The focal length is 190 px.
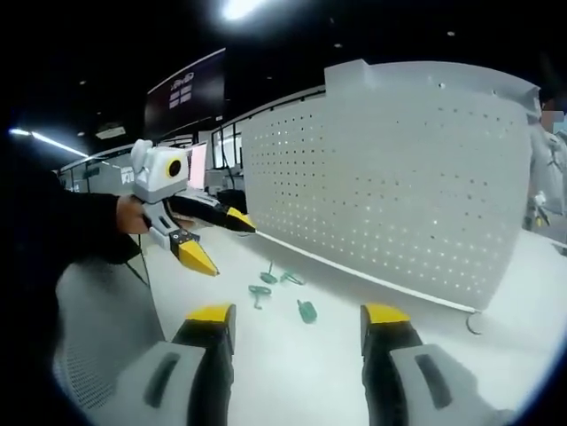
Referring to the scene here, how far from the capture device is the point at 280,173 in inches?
18.33

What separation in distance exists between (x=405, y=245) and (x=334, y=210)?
16.0cm

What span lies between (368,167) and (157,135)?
3.258 feet

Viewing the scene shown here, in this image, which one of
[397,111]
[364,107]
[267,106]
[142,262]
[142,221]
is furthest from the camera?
[267,106]

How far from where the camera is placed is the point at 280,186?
47.9 centimetres

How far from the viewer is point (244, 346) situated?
22.2cm

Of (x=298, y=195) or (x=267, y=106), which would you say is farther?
(x=267, y=106)

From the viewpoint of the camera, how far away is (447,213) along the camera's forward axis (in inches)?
8.70

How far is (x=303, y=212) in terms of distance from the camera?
44.6 centimetres

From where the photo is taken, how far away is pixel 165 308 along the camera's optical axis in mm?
276

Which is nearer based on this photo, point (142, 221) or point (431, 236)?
point (142, 221)

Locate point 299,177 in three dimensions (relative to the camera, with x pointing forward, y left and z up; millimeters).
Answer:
(426, -10, 93)

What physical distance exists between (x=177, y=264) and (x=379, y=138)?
561mm

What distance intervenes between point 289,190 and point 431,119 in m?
0.35

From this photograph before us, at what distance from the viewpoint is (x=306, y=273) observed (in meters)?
0.40

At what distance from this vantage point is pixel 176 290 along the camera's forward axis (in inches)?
13.06

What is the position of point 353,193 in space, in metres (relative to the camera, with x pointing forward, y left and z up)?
(0.338, -0.112, 0.047)

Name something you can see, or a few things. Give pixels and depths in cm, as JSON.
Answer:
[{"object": "white table", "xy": [292, 373], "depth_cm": 18.0}]
